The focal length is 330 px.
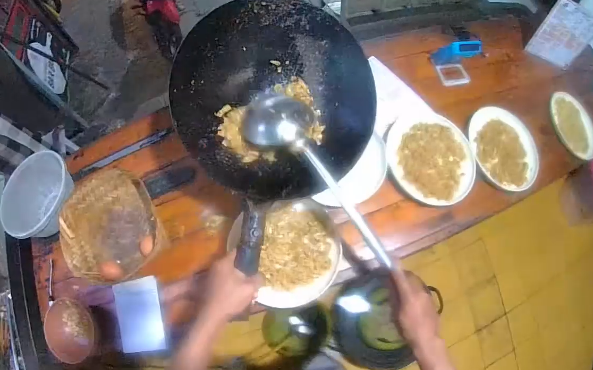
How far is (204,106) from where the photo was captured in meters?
0.536

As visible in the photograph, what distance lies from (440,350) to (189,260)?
50.4cm

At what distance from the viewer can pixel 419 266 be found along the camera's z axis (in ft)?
4.346

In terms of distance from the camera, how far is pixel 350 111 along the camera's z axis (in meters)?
0.601

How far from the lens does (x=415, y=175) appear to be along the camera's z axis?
670 mm

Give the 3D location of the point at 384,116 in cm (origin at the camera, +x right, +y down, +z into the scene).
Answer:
(20.6, -16.0, 73.3)

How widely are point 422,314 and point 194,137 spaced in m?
0.464

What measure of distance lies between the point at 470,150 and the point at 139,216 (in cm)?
77.0

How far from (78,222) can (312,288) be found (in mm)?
543

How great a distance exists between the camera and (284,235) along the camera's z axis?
0.621 metres

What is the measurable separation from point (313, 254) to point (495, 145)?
52.9 cm

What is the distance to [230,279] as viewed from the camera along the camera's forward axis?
457mm

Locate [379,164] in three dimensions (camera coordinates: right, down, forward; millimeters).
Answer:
(174, -45, 673)

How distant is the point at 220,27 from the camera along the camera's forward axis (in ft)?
1.651

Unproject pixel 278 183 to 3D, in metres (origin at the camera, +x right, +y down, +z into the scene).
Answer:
(-0.032, -0.002, 0.593)

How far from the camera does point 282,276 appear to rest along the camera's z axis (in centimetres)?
59.9

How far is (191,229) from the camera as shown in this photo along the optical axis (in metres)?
0.655

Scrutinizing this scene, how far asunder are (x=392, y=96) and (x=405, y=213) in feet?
0.957
